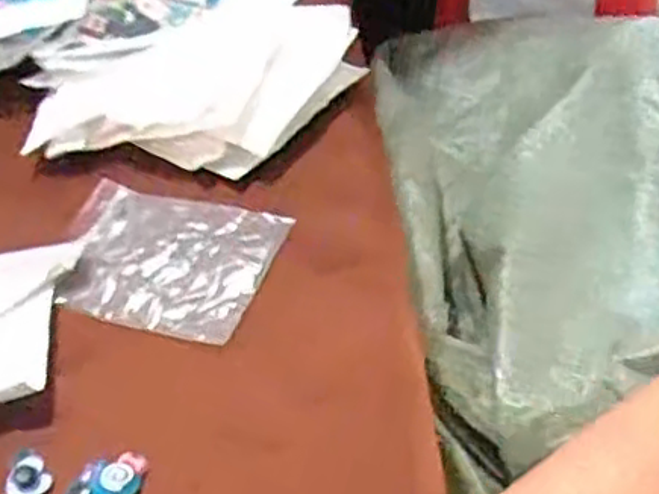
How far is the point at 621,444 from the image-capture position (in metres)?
0.30

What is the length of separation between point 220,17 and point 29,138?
5.41 inches

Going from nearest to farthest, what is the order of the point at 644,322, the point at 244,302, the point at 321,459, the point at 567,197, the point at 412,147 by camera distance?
1. the point at 321,459
2. the point at 244,302
3. the point at 644,322
4. the point at 567,197
5. the point at 412,147

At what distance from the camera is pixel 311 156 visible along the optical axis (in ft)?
1.65

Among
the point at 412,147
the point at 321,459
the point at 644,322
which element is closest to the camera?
the point at 321,459

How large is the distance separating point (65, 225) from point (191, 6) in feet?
0.51

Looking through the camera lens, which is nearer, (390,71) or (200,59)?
(200,59)

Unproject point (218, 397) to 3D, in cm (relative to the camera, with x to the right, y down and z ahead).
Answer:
(-5.2, 7.1, 41.3)

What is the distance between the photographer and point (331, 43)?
21.09 inches

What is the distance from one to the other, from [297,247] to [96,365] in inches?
4.67

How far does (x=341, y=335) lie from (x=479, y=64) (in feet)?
2.28

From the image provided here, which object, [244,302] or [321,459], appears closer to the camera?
[321,459]

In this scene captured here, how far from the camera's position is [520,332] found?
0.72 m

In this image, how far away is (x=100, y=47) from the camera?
54.8cm

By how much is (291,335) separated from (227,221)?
81mm

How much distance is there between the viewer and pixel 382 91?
1.03 metres

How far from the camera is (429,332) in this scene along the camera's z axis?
28.97 inches

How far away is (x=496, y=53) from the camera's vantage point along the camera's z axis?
1.06m

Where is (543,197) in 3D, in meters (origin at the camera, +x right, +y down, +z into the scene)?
(0.206, -0.048, 0.830)

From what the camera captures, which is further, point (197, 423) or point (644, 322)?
point (644, 322)

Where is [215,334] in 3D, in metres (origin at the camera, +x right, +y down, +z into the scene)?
(-0.056, 0.043, 0.434)

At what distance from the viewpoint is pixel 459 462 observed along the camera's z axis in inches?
26.11

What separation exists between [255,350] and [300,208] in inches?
3.61
